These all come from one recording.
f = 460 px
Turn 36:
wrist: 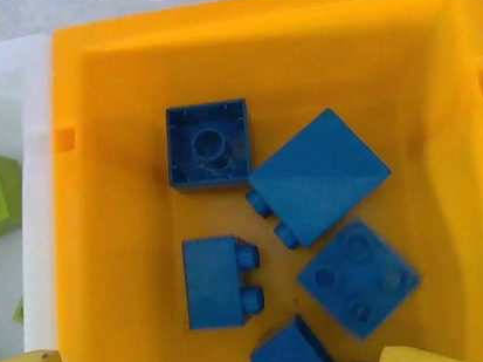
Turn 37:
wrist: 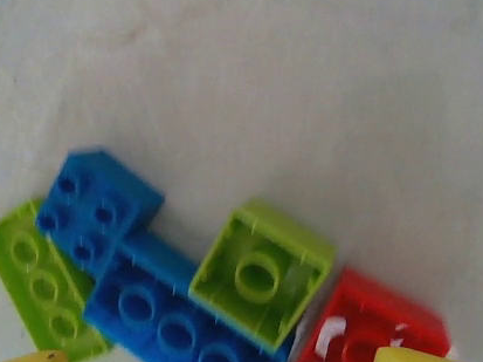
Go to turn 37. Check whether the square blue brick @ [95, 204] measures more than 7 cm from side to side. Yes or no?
no
